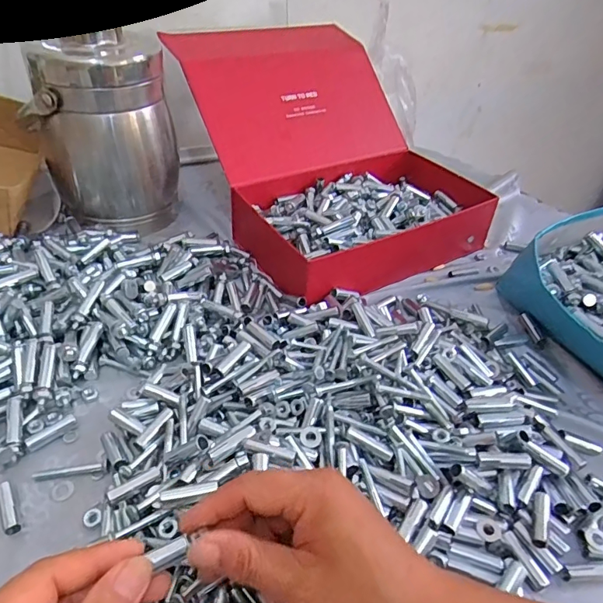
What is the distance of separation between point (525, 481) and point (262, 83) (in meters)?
0.569

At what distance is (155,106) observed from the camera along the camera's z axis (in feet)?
1.897

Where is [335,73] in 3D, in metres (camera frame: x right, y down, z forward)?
(0.050, -0.339, 0.707)

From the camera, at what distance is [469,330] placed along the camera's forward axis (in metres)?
0.501

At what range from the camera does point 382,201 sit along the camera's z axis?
611mm

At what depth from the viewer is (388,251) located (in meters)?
0.562

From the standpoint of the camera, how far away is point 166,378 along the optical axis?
43.9 cm

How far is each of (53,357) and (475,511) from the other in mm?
376

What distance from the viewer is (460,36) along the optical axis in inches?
42.88

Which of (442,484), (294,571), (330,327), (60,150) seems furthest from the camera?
(60,150)

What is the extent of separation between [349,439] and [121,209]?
0.429 m

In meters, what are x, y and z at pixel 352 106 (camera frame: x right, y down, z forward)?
(0.074, -0.286, 0.695)

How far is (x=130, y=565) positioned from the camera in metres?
0.235

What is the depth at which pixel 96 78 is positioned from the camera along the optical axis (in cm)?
52.9

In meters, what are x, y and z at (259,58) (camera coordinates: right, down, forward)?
(-0.059, -0.345, 0.674)

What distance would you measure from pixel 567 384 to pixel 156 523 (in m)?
0.397

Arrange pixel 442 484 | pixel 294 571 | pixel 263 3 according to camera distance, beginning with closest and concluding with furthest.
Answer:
pixel 294 571, pixel 442 484, pixel 263 3

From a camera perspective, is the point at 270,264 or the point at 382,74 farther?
the point at 382,74

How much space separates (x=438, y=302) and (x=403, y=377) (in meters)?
0.175

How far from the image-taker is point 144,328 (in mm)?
463

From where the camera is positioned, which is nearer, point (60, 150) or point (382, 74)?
point (60, 150)

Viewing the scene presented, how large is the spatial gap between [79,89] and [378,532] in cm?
53.6

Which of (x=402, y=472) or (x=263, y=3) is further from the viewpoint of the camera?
(x=263, y=3)
